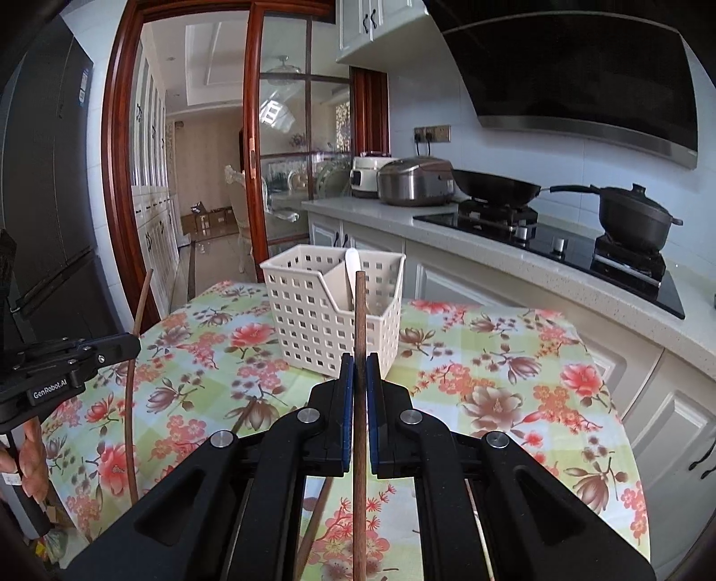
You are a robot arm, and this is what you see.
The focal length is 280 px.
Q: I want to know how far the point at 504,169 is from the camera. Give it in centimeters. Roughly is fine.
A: Around 97 centimeters
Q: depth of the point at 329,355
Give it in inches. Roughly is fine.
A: Around 13 inches
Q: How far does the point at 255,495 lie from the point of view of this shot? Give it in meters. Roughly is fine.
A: Around 0.05 meters
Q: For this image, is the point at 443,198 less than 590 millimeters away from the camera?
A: No
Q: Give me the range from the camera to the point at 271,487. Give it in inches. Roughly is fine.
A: Around 2 inches
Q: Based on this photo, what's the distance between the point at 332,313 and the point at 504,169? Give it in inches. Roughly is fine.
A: Around 43 inches
